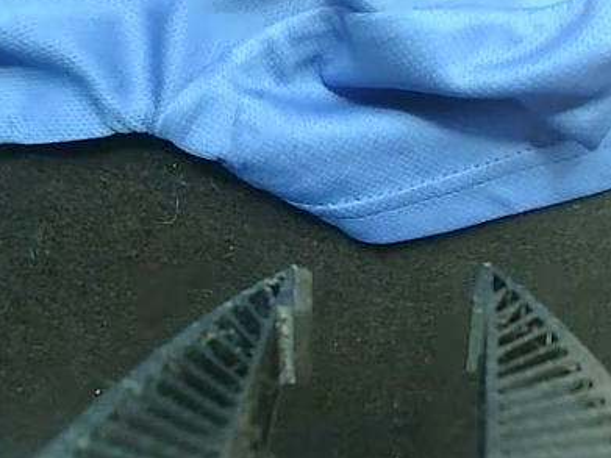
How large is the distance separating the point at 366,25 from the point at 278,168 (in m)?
0.046

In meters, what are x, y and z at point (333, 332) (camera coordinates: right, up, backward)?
(0.009, -0.031, -0.219)

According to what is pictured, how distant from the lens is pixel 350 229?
208 millimetres

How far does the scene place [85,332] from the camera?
8.69 inches

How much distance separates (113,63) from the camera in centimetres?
19.9

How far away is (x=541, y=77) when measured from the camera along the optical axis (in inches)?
6.92

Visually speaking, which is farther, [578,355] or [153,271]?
[153,271]

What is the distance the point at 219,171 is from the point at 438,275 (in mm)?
73

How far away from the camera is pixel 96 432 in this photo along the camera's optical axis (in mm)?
94

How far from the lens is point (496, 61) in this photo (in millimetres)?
180

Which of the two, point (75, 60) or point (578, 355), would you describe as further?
point (75, 60)

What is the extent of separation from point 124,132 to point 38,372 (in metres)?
0.080

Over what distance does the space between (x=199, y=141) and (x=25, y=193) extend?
0.057 metres

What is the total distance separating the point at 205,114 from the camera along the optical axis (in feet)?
0.642

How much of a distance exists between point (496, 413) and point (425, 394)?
0.128 metres

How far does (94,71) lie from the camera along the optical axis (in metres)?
0.199

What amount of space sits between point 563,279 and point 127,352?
134mm

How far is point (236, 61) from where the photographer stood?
19.6 centimetres

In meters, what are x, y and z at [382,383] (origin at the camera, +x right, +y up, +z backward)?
(0.024, -0.047, -0.222)

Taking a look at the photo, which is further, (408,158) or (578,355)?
(408,158)

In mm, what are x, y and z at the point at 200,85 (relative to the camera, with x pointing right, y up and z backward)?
(-29, 40, -196)
